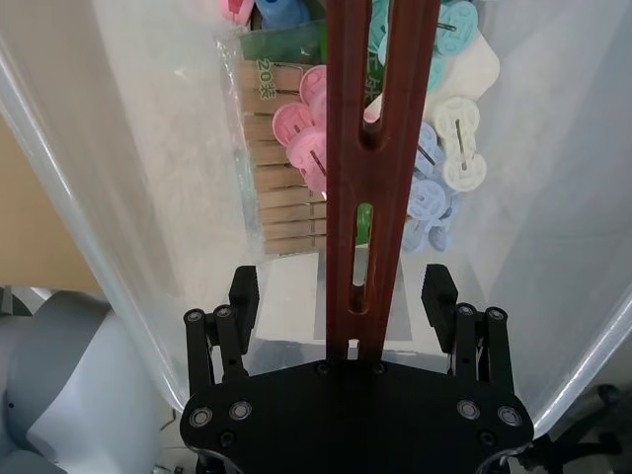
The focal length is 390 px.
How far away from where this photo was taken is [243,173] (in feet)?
0.915

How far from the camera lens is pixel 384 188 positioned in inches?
3.92

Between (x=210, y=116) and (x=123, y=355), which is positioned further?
(x=123, y=355)

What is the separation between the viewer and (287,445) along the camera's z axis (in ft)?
0.332

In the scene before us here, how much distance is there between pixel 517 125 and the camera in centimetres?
25.1

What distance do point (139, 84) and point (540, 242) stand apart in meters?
0.325

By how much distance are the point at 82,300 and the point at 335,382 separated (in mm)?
528

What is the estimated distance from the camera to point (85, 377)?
48.7cm

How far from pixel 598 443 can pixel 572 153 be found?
6.016ft

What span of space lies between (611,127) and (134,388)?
66.1cm

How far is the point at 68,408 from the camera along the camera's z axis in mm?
477

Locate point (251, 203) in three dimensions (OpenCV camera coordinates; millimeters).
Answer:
(-48, -26, 296)

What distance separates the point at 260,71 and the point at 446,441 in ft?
0.644

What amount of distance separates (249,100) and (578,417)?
5.997 feet

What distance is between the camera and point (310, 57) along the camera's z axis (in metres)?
0.212

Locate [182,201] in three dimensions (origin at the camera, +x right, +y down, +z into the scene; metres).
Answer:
(-0.107, -0.029, 0.315)

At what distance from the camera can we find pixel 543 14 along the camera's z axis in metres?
0.203

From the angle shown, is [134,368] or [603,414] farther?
[603,414]

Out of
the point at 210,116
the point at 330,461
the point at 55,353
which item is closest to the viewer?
the point at 330,461

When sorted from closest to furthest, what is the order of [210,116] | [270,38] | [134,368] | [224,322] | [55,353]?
[224,322] → [270,38] → [210,116] → [55,353] → [134,368]

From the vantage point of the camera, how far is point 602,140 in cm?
25.8

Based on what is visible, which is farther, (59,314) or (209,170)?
(59,314)

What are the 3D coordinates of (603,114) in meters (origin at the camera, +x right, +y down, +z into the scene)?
(0.184, -0.078, 0.244)
